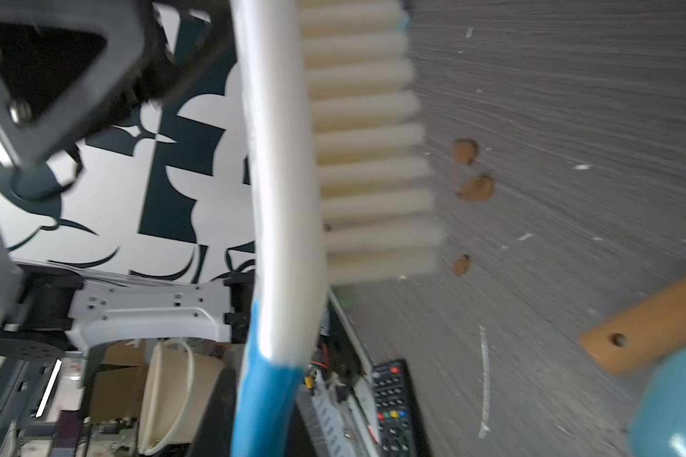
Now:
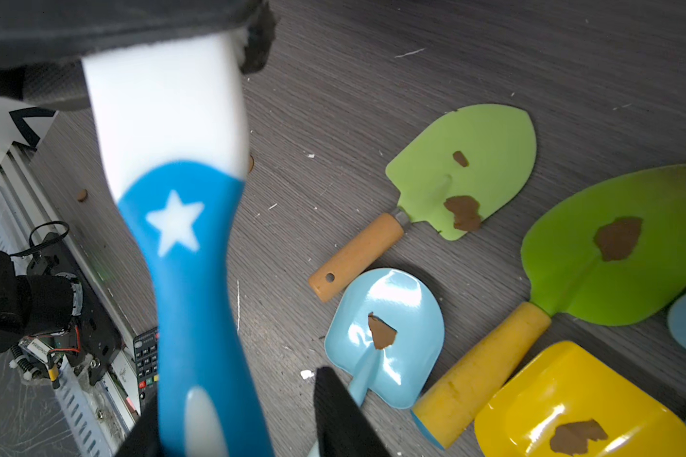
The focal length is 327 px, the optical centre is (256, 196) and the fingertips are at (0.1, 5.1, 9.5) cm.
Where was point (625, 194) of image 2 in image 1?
out of view
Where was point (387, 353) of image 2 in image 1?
out of view
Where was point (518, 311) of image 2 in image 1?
out of view
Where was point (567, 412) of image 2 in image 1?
out of view
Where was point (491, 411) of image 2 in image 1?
out of view
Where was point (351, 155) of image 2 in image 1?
[662, 156]
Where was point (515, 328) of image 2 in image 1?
out of view
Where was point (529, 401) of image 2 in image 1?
out of view
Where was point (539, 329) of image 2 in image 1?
out of view
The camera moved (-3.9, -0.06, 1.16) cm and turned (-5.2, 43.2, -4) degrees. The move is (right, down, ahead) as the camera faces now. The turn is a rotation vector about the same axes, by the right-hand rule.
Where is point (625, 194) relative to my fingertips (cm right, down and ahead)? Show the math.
Match in image 1: out of view, so can't triangulate
Depth by eye ≈ 19.1 cm
Right of the camera = (x - centre x) * depth / focal length = (625 - 256) * 19.1 / 327 = 21.6 cm
Down from the camera = (y - centre y) * depth / focal length = (194 - 196) * 19.1 / 327 = -0.1 cm
From the fingertips = (right, down, depth) - fingertips = (21.6, -0.1, 19.1) - (0.1, 5.1, 9.5) = (21.5, -5.2, 9.6) cm
Between the fingers? no
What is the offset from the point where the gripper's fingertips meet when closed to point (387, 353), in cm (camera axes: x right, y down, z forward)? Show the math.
Match in image 1: out of view, so can't triangulate
Depth by eye ≈ 24.0 cm
Right of the camera ≈ 9.7 cm
Down from the camera ≈ 10.8 cm
From the fingertips = (right, down, depth) - fingertips = (9.7, 10.8, 24.0) - (0.1, 5.1, 9.5) = (9.6, 5.7, 14.5) cm
Between the fingers? no
